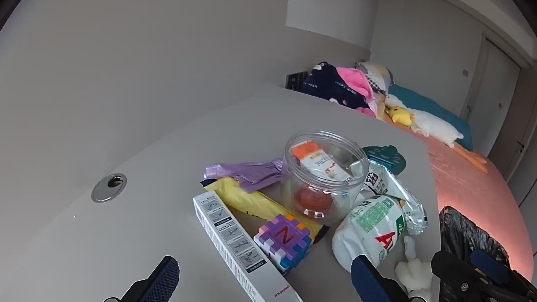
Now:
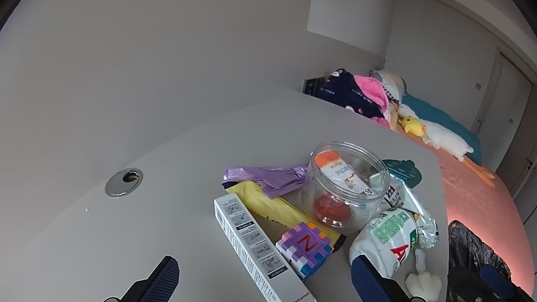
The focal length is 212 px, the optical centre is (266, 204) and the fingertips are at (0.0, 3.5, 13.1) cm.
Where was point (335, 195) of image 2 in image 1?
[314, 186]
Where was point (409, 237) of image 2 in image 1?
[395, 224]
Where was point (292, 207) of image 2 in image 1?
[270, 200]
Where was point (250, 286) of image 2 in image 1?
[232, 282]
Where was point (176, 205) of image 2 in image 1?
[158, 206]
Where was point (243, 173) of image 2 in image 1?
[221, 169]
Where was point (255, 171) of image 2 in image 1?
[233, 167]
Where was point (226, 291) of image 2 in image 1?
[208, 288]
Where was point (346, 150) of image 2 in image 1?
[324, 139]
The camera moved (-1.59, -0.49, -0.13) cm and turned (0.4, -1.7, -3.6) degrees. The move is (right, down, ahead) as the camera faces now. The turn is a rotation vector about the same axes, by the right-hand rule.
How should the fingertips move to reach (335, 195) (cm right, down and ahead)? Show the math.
Same point in image 1: (314, 186)
Lens distortion: too large to triangulate
Depth by eye ≈ 17.2 cm
Right of the camera ≈ 5.8 cm
Down from the camera ≈ -0.7 cm
From the fingertips = (right, down, depth) - fingertips = (5.8, -0.7, 17.2) - (0.0, 3.5, 13.1) = (5.8, -4.2, 4.1) cm
Between the fingers? no
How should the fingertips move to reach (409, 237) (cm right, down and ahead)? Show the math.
Same point in image 1: (395, 224)
Lens distortion: too large to triangulate
Depth by eye ≈ 19.9 cm
Right of the camera ≈ 16.3 cm
Down from the camera ≈ 3.8 cm
From the fingertips = (right, down, depth) - fingertips = (16.3, 3.8, 19.9) - (0.0, 3.5, 13.1) = (16.3, 0.3, 6.8) cm
Between the fingers? no
